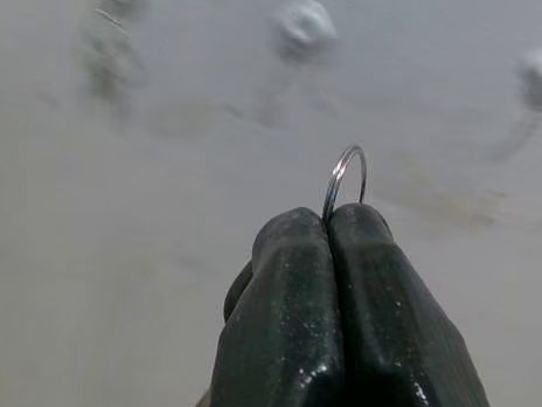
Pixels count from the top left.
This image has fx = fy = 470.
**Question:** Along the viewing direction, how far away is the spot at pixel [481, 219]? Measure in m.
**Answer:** 0.43 m

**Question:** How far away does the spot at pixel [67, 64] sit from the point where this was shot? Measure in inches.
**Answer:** 21 in

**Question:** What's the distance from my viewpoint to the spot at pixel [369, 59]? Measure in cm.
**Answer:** 43 cm

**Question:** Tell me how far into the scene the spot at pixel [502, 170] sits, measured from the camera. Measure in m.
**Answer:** 0.42 m

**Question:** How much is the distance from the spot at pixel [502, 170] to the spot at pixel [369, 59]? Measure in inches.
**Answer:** 6 in

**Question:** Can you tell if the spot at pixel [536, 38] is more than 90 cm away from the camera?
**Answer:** no

